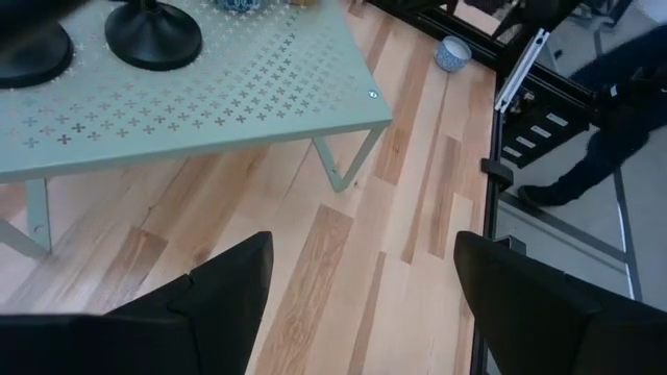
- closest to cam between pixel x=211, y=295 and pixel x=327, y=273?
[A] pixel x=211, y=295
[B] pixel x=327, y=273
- [A] pixel x=211, y=295
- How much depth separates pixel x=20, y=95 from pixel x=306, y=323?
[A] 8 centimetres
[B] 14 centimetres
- [B] 14 centimetres
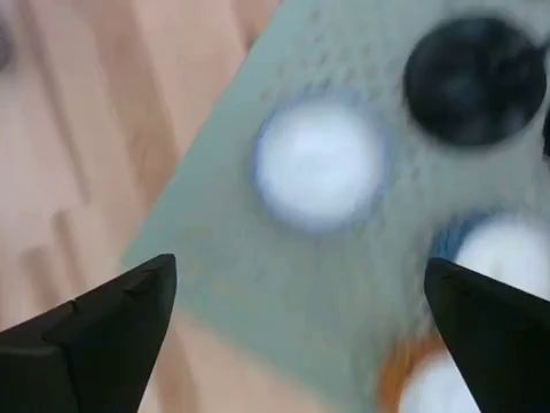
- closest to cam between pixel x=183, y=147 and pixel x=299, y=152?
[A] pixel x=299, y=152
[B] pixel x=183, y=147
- [A] pixel x=299, y=152
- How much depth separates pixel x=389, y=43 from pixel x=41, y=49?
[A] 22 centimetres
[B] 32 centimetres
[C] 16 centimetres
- [C] 16 centimetres
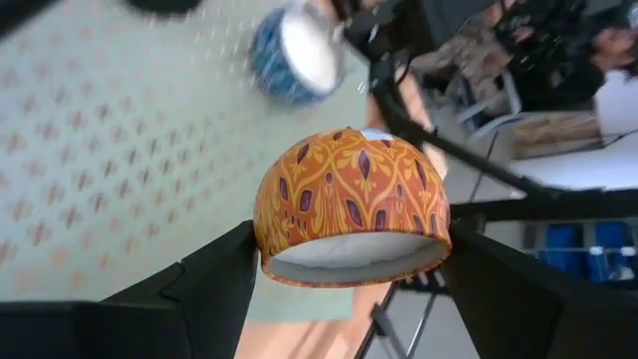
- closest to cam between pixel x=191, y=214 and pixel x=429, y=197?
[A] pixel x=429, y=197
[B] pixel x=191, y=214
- [A] pixel x=429, y=197
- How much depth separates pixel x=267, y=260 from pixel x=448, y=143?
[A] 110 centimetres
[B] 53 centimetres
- [B] 53 centimetres
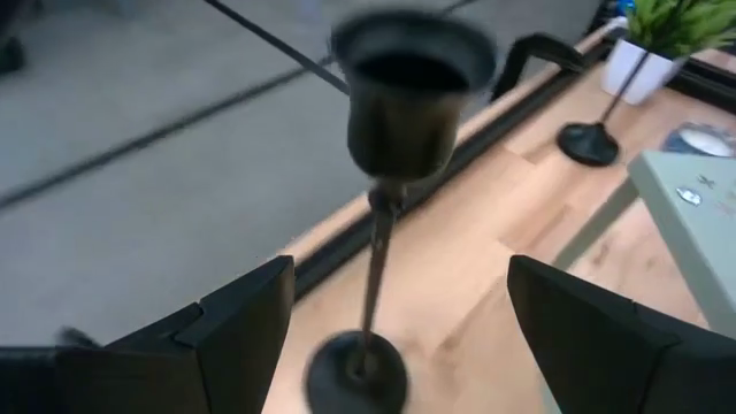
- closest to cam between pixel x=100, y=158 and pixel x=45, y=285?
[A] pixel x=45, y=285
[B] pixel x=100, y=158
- [A] pixel x=45, y=285
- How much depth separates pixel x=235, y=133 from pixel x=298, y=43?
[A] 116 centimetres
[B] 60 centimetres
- [B] 60 centimetres
